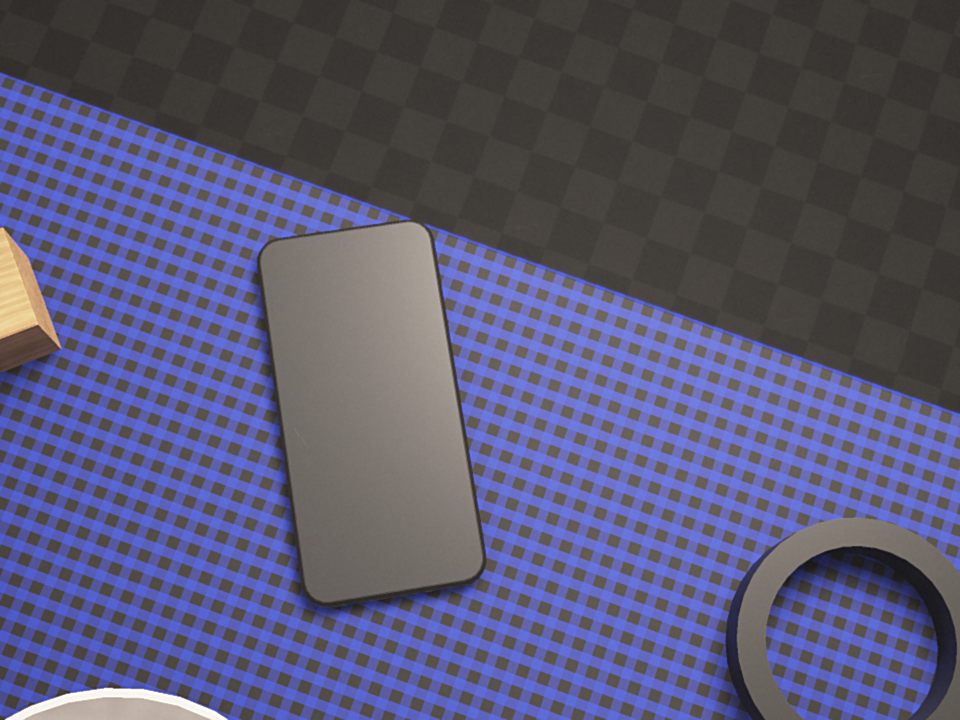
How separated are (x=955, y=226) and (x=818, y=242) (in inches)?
5.82

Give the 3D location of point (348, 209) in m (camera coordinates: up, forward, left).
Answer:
(0.065, 0.676, 0.057)

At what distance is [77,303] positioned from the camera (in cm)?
66.2

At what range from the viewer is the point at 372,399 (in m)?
0.649

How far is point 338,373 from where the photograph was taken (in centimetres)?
65.1

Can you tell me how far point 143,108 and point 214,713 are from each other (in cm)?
116.6

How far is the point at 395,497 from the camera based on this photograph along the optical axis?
2.100ft

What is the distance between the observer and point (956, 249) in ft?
5.415

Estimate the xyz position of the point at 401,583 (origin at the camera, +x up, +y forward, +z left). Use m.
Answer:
(-0.090, 0.632, 0.032)

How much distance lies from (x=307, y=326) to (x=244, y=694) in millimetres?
152

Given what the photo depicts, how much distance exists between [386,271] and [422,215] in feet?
3.220

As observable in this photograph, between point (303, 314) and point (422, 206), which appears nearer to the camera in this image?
point (303, 314)

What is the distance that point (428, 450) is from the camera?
64.5cm

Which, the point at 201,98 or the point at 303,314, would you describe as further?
the point at 201,98

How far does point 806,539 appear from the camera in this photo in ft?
2.056

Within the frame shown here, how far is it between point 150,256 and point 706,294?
1032mm

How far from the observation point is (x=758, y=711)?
61.3 cm

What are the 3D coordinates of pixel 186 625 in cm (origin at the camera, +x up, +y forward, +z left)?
(-10.7, 63.3, 11.8)

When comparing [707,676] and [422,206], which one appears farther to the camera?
[422,206]

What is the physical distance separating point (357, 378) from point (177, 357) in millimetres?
77

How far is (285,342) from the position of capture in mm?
653
